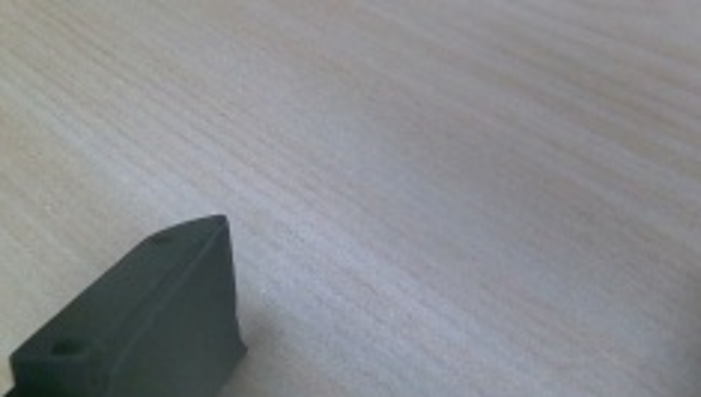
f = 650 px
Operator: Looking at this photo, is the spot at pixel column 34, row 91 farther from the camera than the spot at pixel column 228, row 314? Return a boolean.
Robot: True
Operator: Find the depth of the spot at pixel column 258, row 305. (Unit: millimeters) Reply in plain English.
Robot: 109 mm.
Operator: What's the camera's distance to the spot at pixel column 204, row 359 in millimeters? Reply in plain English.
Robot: Close to 82 mm.
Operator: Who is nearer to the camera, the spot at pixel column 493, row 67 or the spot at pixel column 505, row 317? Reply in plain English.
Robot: Looks like the spot at pixel column 505, row 317.
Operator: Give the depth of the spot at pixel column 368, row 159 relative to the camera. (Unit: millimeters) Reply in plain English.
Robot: It's about 121 mm away.
